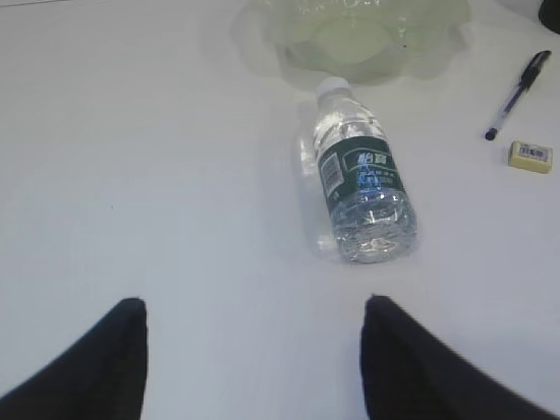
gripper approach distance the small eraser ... 12.5 inches
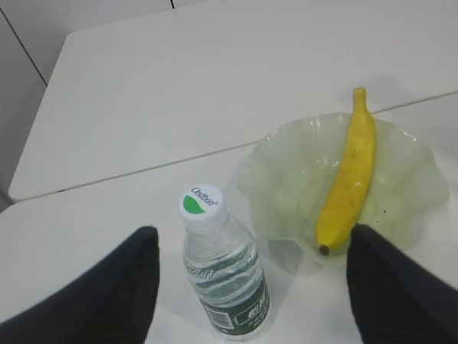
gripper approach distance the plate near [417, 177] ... 11.0 inches
